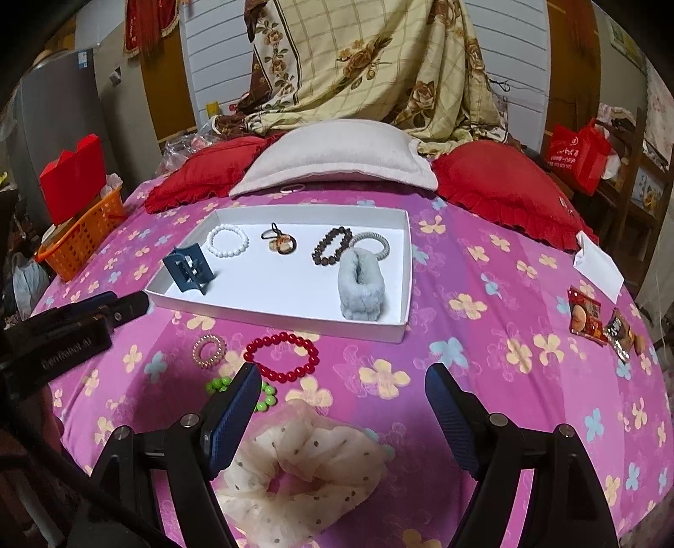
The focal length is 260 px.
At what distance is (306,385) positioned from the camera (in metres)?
0.23

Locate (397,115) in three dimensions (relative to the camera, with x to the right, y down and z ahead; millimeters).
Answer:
(224, -706, 799)

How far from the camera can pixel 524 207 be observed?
368 mm

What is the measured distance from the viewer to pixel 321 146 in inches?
18.06

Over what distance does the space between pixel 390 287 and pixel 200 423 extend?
10.33 inches

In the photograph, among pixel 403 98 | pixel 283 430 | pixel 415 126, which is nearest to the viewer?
pixel 283 430

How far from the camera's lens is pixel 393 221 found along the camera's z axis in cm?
37.4

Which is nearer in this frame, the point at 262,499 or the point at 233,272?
the point at 262,499

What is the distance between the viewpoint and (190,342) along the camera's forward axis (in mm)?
266

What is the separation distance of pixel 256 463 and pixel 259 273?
24.3 centimetres

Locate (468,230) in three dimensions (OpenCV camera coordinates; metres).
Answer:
(0.210, -0.112, 0.378)

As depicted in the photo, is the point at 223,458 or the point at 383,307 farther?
the point at 383,307

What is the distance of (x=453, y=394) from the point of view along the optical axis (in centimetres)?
8.6

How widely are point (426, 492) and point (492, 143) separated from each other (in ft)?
2.24

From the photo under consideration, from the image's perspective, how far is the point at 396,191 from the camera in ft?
1.57

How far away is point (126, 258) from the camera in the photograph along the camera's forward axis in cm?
41.7

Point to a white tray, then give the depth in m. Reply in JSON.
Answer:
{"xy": [274, 288], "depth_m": 0.314}

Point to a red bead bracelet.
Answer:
(282, 356)

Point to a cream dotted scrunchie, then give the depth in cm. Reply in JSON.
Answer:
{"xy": [303, 463], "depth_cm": 15.2}

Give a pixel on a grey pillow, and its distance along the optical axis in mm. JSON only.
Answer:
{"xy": [337, 155], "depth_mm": 451}

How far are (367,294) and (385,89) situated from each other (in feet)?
2.75
